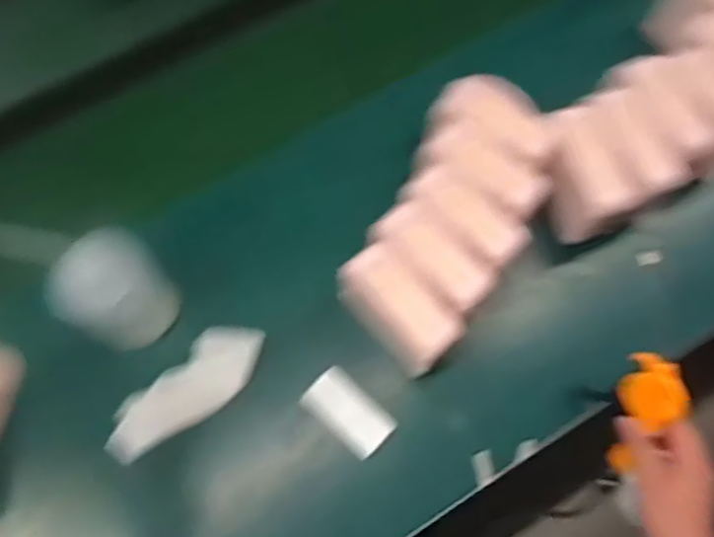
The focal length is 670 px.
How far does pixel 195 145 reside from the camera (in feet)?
2.390

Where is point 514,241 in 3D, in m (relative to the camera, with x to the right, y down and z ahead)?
(0.155, -0.027, 0.663)

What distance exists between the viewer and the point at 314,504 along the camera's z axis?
2.310 feet

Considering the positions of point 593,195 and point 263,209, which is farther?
point 263,209

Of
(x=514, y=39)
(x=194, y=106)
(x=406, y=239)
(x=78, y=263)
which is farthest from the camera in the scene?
(x=514, y=39)

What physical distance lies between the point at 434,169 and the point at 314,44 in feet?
0.632

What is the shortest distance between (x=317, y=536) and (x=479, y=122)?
45.8cm

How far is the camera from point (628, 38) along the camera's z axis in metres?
0.868

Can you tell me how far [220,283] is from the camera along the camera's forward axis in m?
0.732

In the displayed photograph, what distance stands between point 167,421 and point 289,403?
0.129m

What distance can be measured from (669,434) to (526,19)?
0.613 metres

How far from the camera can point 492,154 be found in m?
0.688

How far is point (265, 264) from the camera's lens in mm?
744

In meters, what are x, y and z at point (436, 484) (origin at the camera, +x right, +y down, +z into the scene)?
(0.085, 0.230, 0.717)

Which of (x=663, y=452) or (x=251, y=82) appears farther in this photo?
(x=251, y=82)

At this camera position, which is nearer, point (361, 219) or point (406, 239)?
point (406, 239)

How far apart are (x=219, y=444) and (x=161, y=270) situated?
19.5 centimetres

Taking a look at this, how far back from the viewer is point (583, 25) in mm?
903

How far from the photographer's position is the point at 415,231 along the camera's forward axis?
0.659 m

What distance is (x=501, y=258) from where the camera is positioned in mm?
656

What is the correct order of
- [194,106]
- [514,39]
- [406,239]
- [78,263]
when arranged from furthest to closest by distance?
[514,39]
[194,106]
[406,239]
[78,263]

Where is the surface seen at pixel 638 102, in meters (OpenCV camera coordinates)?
(0.296, -0.175, 0.707)

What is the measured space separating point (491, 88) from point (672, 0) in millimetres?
274
